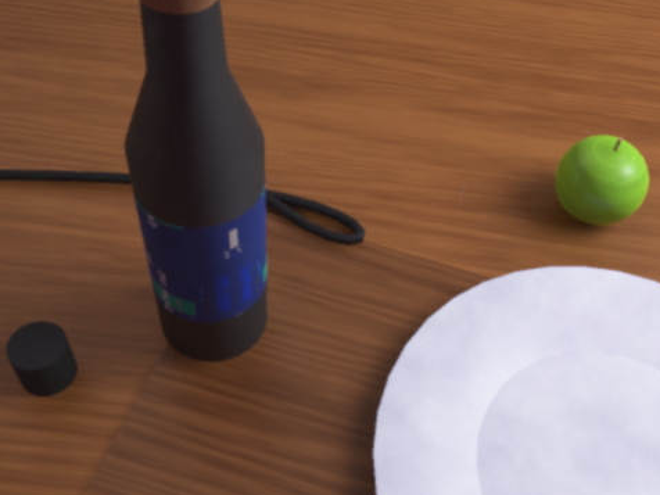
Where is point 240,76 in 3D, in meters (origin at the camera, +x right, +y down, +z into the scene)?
(-0.066, -0.127, 0.596)

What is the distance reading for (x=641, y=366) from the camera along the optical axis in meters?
0.449

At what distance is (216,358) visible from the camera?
1.441 ft

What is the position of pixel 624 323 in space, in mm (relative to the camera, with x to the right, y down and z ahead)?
(175, 45, 460)

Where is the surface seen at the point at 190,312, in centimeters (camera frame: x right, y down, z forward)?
(-7.0, 3.3, 40.5)

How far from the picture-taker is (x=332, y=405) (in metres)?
0.428

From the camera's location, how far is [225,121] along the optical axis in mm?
325

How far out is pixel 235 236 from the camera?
1.199 feet

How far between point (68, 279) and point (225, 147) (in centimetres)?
19.1

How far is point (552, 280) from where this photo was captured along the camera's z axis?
18.61 inches

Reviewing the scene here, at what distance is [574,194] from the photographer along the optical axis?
0.496 m

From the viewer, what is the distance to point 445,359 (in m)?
0.436

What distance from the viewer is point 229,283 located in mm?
390
